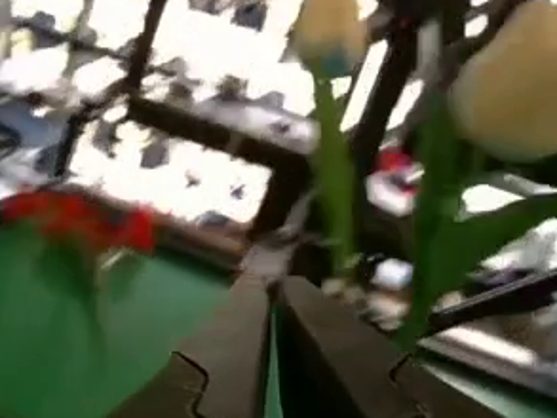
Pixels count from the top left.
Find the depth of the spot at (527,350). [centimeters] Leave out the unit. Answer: 90.6
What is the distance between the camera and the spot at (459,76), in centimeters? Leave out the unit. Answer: 36.7
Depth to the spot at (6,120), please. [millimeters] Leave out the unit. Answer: 3127
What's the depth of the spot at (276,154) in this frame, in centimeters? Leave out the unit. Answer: 110.9
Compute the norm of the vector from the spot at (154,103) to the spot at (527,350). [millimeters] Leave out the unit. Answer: 744
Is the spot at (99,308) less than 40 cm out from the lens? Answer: No.
